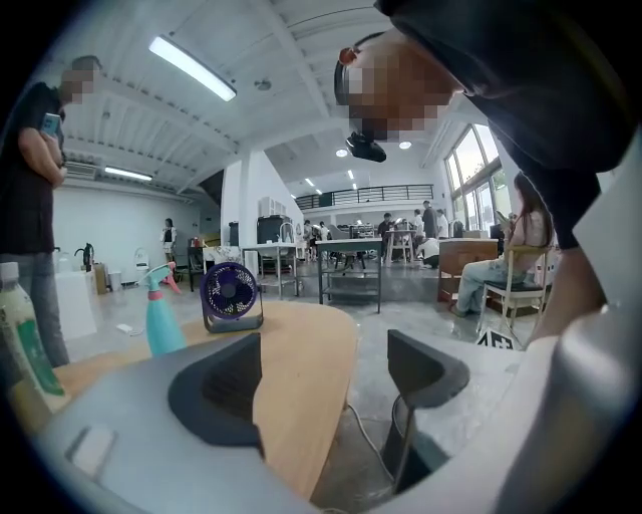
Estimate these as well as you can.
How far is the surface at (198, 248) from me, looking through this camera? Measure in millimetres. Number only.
2436
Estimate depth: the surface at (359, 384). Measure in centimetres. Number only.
61.9
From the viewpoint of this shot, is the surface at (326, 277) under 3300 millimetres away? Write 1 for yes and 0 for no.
1
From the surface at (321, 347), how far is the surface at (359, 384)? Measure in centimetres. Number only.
56.7
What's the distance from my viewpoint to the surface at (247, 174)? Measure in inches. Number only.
89.5
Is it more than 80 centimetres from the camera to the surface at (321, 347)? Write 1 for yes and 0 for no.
0
